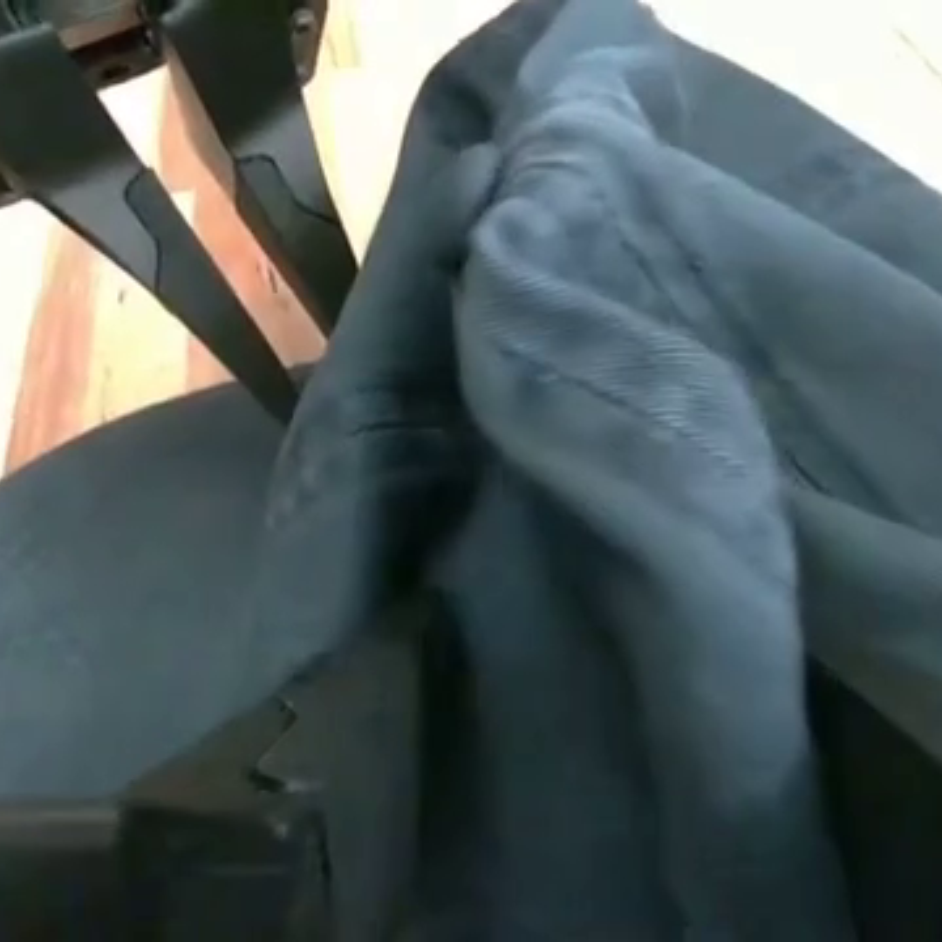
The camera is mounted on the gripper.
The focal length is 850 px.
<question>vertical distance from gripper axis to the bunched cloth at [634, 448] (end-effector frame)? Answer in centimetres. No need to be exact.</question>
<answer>up by 3</answer>
